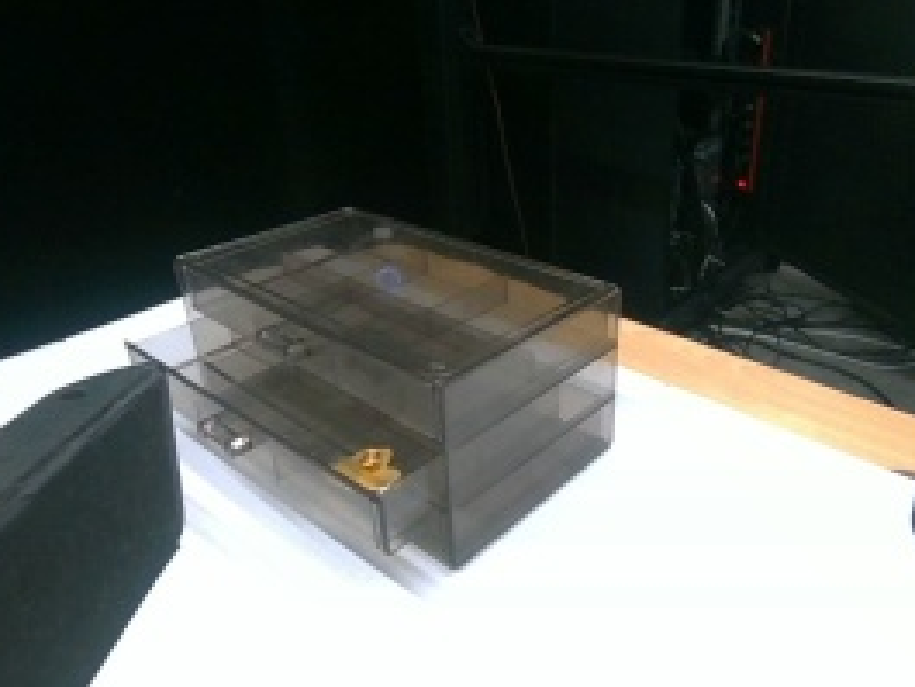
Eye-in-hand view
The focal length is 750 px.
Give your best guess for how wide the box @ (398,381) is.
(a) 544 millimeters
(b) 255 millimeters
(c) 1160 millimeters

(b) 255 millimeters

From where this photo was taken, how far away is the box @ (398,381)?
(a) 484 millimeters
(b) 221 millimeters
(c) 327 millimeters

(c) 327 millimeters

